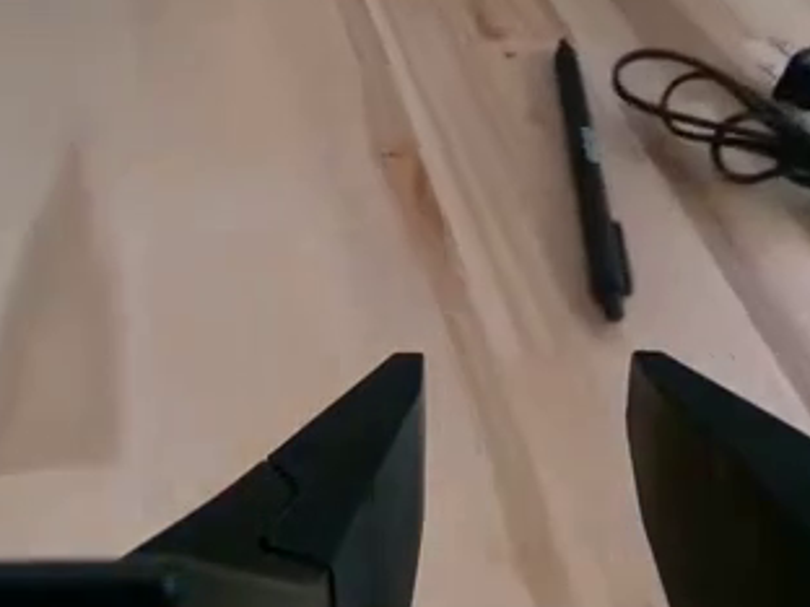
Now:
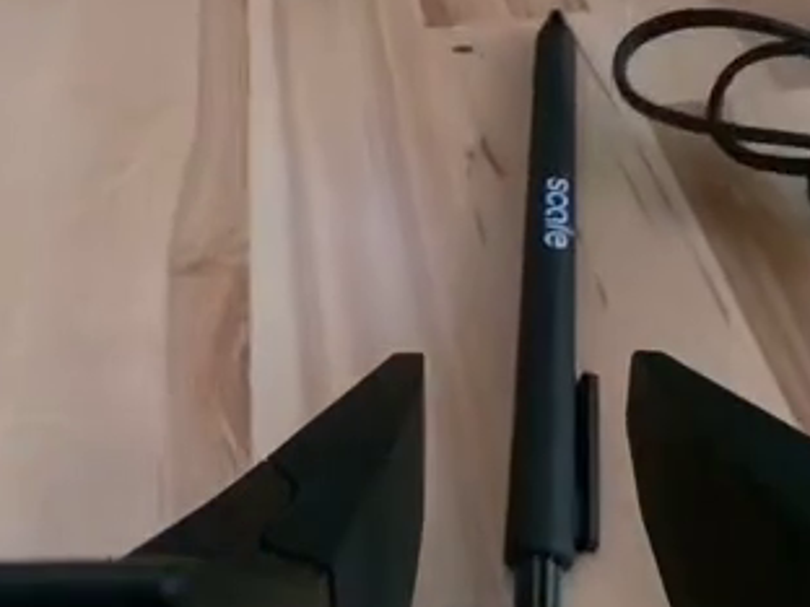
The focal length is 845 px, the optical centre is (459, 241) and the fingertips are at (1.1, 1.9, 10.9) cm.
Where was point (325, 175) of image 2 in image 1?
[448, 114]
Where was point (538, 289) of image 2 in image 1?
[585, 180]
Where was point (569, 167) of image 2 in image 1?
[589, 123]
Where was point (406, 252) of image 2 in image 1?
[505, 159]
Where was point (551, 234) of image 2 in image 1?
[588, 154]
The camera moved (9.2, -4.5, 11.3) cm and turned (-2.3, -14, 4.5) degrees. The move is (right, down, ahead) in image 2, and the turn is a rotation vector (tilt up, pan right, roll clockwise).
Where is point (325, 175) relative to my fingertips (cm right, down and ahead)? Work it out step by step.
Same point in image 1: (448, 114)
Lens distortion: small
Corrected for the turn = (448, 114) rotated by (2.3, 14, -4.5) degrees = (647, 68)
Parallax in x = 647 - 325 = 322 px
Pixels from centre = 647 - 459 = 188 px
Depth = (focal length · move right - pixels from centre · move ahead) / parallax = (845 · 9.2 - 188 · 11.3) / 322 = (7774 - 2124.4) / 322 = 5649.6 / 322 = 17.5 cm
Right of the camera = (x - centre x) · depth / focal length = (325 - 459) · 17.5 / 845 = -2.8 cm
Down from the camera = (y - centre y) · depth / focal length = (175 - 241) · 17.5 / 845 = -1.4 cm
From the fingertips = (right, down, depth) - fingertips = (-2.8, -1.4, 17.5) - (1.1, 1.9, 10.9) = (-3.9, -3.3, 6.6) cm
If I closed now, would that point be between the fingertips? no
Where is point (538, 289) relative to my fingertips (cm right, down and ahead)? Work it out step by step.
Same point in image 1: (585, 180)
Lens distortion: small
Corrected for the turn = (585, 180) rotated by (2.3, 14, -4.5) degrees = (802, 121)
Parallax in x = 802 - 538 = 264 px
Pixels from centre = 802 - 459 = 343 px
Depth = (focal length · move right - pixels from centre · move ahead) / parallax = (845 · 9.2 - 343 · 11.3) / 264 = (7774 - 3875.9) / 264 = 3898.1 / 264 = 14.8 cm
Right of the camera = (x - centre x) · depth / focal length = (538 - 459) · 14.8 / 845 = 1.4 cm
Down from the camera = (y - centre y) · depth / focal length = (289 - 241) · 14.8 / 845 = 0.8 cm
From the fingertips = (right, down, depth) - fingertips = (1.4, 0.8, 14.8) - (1.1, 1.9, 10.9) = (0.3, -1.1, 3.9) cm
If I closed now, would that point be between the fingertips? no
